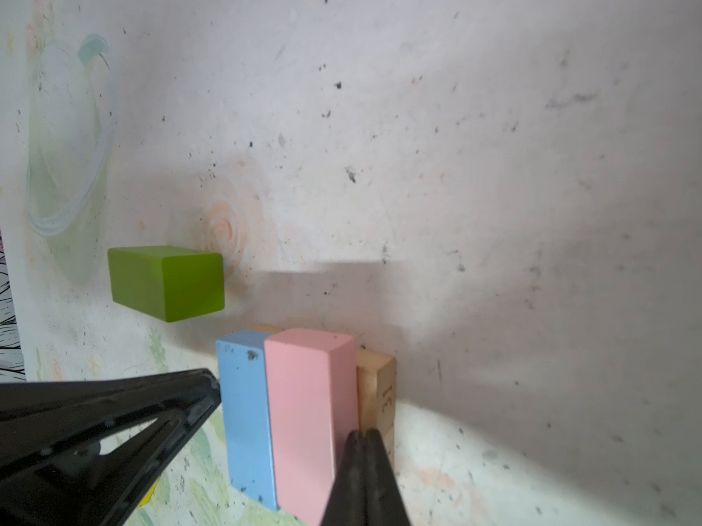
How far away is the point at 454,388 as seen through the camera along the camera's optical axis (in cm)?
9.6

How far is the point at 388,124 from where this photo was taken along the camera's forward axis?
0.333 ft

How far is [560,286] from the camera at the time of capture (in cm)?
7.7

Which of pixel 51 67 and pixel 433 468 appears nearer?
pixel 433 468

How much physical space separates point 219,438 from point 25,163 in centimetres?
38.1

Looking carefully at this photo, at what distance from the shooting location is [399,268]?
0.103 m

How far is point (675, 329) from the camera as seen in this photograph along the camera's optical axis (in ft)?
0.214

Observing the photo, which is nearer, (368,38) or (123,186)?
(368,38)

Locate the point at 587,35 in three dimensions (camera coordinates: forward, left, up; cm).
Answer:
(7.1, -5.7, 5.1)

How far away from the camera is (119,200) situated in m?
0.225

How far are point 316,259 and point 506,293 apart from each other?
0.072 m

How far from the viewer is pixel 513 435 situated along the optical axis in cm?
8.7

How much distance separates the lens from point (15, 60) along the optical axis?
0.324 meters

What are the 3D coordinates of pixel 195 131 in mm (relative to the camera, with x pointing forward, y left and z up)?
(163, 82, 65)

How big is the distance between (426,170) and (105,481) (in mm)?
167

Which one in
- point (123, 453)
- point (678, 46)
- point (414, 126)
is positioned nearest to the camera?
point (678, 46)

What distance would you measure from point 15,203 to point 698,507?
24.09 inches
